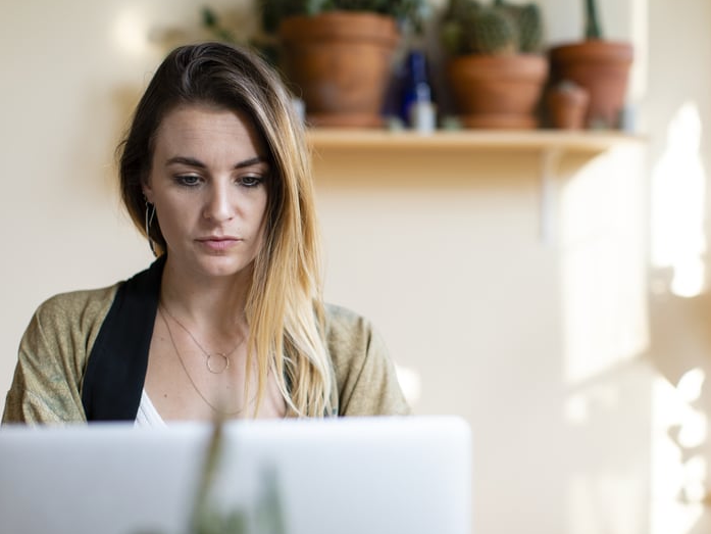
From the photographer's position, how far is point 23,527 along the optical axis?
29.7 inches

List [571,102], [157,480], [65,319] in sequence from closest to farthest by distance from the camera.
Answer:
1. [157,480]
2. [65,319]
3. [571,102]

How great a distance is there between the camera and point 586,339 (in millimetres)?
2582

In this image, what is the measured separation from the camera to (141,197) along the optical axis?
1523mm

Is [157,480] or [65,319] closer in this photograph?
[157,480]

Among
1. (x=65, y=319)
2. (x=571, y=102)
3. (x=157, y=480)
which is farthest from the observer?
(x=571, y=102)

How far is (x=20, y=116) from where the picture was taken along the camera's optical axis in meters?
2.45

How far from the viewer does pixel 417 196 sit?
2.54m

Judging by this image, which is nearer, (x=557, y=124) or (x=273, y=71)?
(x=273, y=71)

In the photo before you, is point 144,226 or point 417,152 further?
point 417,152

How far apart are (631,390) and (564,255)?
422 millimetres

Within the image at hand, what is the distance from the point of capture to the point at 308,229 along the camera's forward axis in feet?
4.84

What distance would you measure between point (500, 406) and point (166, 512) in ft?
6.28

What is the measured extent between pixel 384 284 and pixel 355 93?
0.52 metres

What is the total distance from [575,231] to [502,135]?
373 mm

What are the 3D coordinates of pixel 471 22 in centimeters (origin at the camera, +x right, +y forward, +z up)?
(30, 240, 62)

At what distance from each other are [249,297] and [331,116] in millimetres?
1003

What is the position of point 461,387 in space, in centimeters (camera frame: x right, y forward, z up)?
(29, 257, -33)

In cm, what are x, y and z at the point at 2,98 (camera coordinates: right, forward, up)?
(-90, 244, 43)

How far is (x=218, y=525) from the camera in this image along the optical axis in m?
0.52

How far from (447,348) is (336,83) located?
77 centimetres

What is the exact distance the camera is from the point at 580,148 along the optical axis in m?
2.50

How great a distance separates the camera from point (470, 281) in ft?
8.42
